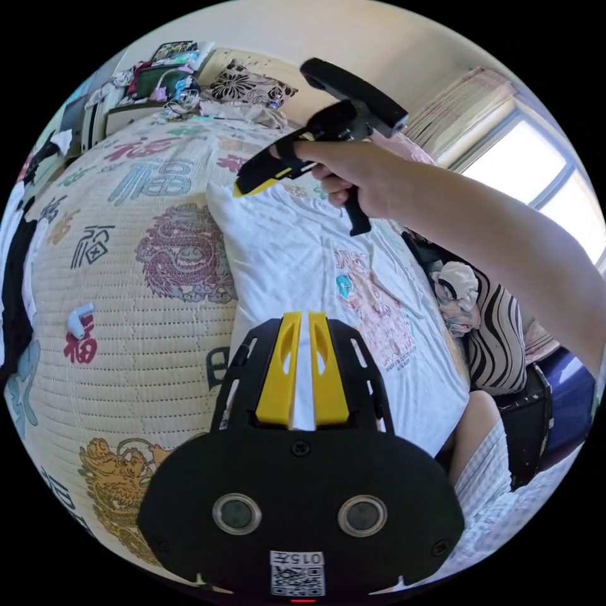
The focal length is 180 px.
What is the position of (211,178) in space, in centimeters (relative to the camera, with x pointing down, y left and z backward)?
(-23.3, 16.5, -23.8)

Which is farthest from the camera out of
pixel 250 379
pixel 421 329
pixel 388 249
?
pixel 388 249

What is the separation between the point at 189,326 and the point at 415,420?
13.50 inches

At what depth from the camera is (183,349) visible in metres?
0.128

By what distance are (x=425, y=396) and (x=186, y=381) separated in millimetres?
369

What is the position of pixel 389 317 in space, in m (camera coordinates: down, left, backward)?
(0.013, -0.154, -0.300)

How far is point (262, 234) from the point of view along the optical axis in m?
0.233

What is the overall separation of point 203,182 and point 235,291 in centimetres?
22.4

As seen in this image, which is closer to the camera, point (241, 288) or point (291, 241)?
point (241, 288)

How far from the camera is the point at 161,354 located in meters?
0.116

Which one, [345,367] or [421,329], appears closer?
[345,367]

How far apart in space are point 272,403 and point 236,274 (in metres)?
0.155

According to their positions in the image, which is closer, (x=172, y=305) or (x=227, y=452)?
(x=227, y=452)

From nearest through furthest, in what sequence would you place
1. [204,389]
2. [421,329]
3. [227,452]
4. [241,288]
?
[227,452] < [204,389] < [241,288] < [421,329]

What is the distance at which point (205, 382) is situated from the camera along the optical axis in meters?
0.127

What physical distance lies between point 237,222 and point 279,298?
12.7 cm

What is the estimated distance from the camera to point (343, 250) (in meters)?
0.317

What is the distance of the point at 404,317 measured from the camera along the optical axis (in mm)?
335

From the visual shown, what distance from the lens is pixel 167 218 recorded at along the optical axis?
16.6 cm

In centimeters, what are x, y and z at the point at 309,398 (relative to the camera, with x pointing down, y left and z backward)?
(8.3, -0.5, -15.6)

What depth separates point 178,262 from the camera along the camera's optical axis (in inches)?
6.12

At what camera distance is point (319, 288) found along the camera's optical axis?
240 millimetres

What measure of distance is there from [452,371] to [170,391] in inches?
22.86
